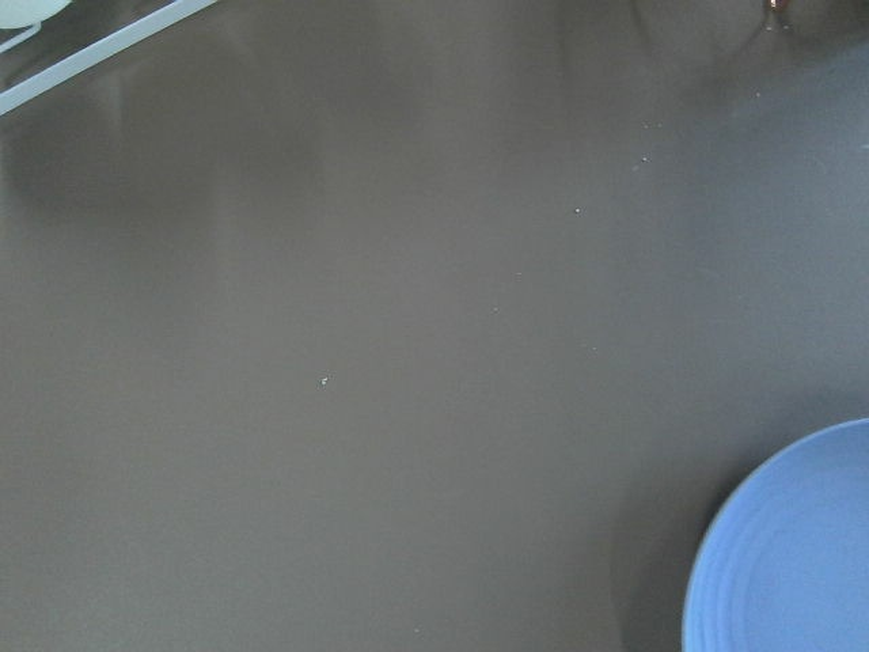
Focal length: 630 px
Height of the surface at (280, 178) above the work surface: 0 inches.
